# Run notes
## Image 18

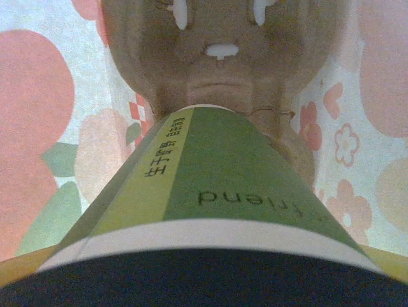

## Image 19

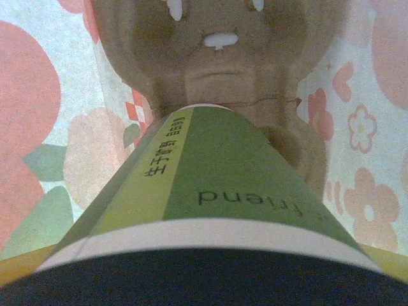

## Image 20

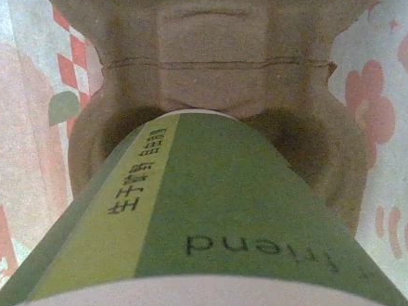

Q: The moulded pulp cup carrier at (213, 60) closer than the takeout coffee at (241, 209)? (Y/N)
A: N
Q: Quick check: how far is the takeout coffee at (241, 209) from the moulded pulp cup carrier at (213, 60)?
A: 9 cm
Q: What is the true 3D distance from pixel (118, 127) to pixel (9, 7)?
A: 7 cm
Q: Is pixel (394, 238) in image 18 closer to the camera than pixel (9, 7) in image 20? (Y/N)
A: N
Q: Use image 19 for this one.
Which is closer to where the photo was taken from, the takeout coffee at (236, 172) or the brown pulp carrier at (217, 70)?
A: the takeout coffee
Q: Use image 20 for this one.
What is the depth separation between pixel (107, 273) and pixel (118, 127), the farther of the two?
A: 11 cm
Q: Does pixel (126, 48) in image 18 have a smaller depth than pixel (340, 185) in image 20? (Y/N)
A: Y
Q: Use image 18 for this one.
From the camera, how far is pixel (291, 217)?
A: 6 cm
